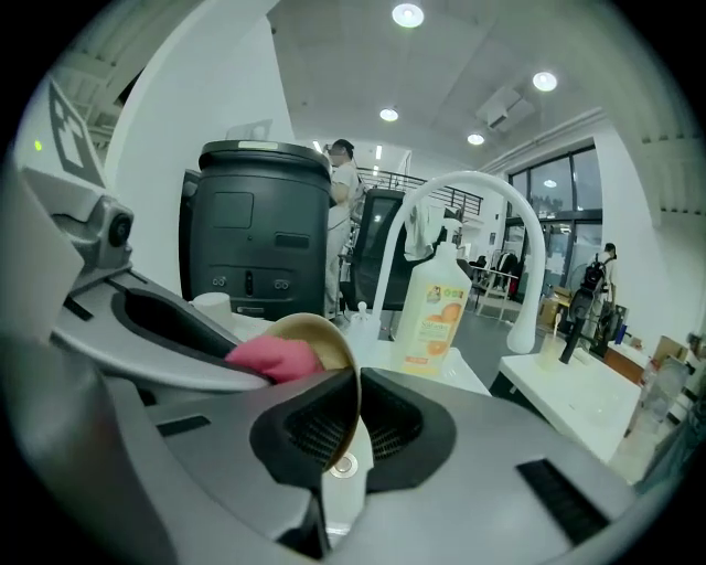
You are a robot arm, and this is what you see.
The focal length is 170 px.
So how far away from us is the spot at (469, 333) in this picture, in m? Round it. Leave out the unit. 1.87
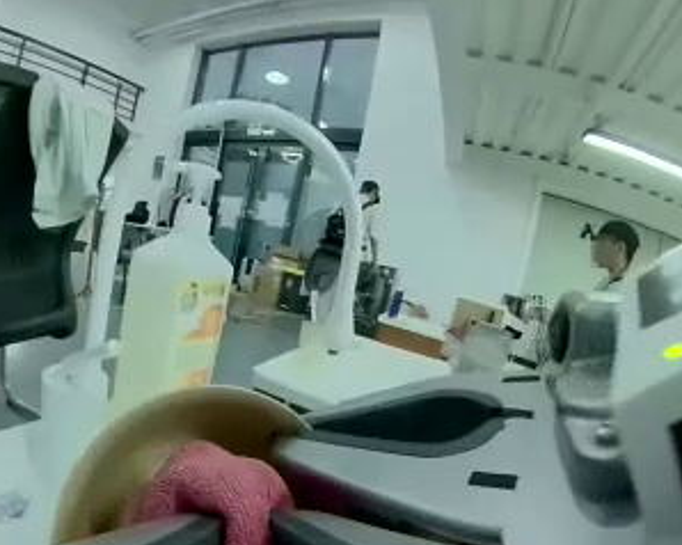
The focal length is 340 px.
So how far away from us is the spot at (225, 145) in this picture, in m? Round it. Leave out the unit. 5.66
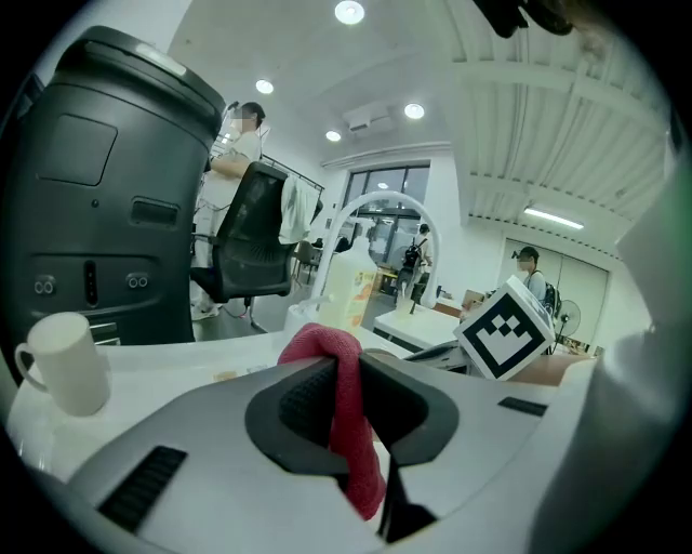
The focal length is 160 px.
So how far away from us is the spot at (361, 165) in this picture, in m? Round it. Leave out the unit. 5.47
